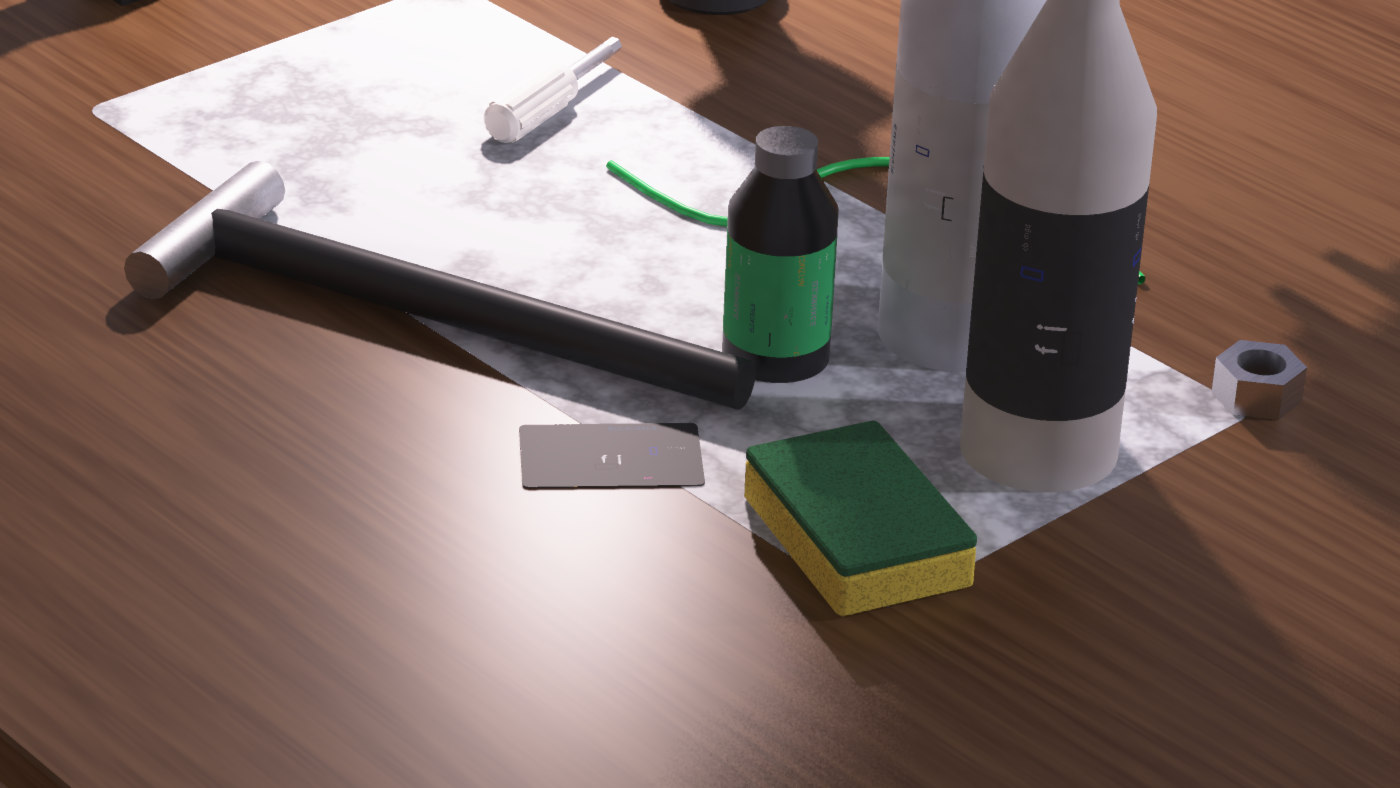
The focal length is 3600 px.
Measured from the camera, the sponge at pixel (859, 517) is 1.62 meters away.
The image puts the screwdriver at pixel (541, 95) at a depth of 1.98 meters.
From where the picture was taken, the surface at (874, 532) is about 1.61 meters away.
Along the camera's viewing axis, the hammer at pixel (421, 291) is 1.80 meters out.
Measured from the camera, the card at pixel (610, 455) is 1.71 meters away.
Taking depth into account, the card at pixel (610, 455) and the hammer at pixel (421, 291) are 0.15 meters apart.
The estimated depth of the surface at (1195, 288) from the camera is 1.87 meters.
